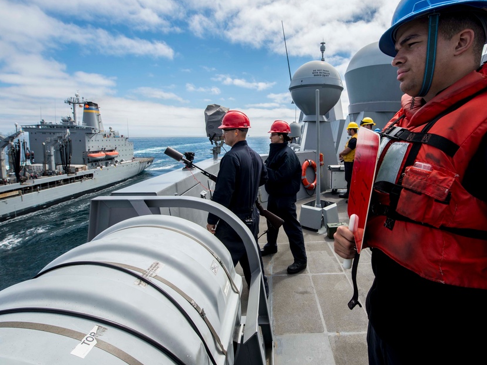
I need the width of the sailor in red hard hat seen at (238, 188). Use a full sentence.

The real-world width of the sailor in red hard hat seen at (238, 188) is close to 0.42 metres.

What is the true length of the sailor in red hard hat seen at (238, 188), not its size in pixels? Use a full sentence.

Along its longest axis, the sailor in red hard hat seen at (238, 188) measures 1.45 metres.

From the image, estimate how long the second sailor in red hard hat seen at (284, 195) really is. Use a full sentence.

The estimated length of the second sailor in red hard hat seen at (284, 195) is 1.69 metres.

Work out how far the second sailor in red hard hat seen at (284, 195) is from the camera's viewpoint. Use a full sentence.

The second sailor in red hard hat seen at (284, 195) has a depth from the camera of 3.33 metres.

